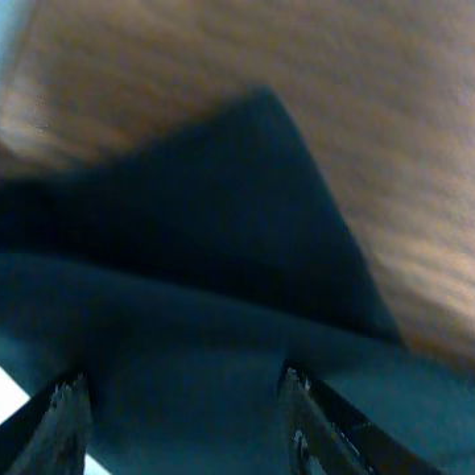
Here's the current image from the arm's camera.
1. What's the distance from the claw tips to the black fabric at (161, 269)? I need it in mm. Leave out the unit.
28
